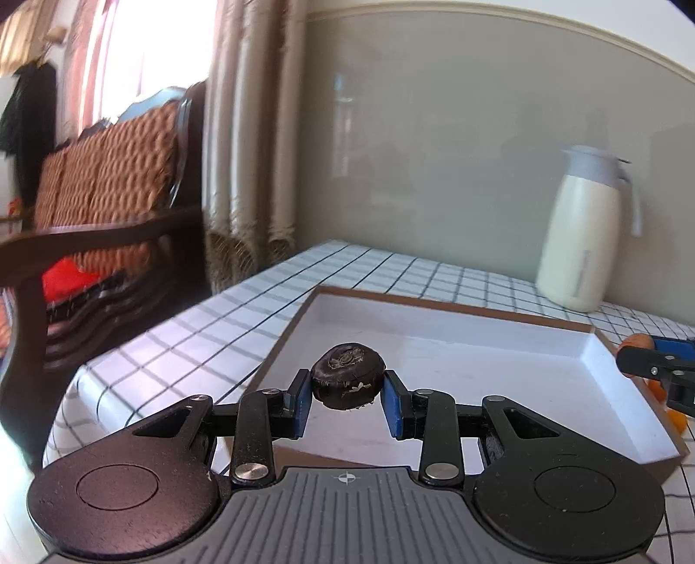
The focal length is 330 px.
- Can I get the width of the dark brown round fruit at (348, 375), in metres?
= 0.030
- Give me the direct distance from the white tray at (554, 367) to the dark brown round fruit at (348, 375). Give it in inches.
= 11.3
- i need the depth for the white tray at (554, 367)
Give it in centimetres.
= 30.1
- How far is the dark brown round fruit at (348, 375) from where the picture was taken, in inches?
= 5.2
